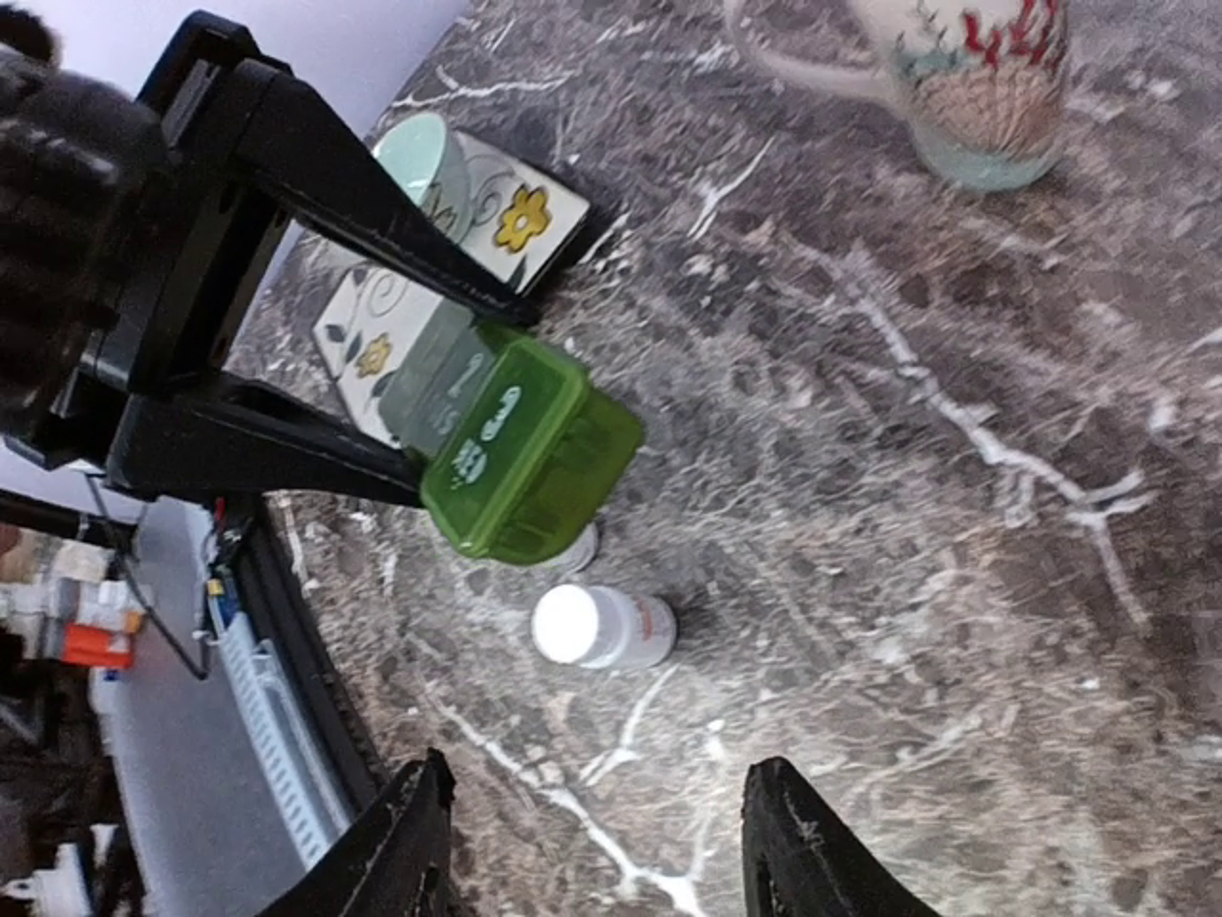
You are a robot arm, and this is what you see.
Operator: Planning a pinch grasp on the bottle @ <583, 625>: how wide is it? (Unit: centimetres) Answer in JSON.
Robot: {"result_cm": 3.0}
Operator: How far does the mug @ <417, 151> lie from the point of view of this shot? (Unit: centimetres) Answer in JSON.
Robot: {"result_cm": 40.0}
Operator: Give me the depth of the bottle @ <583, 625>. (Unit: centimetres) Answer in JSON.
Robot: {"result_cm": 22.9}
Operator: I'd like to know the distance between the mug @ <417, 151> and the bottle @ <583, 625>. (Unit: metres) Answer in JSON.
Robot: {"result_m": 0.338}
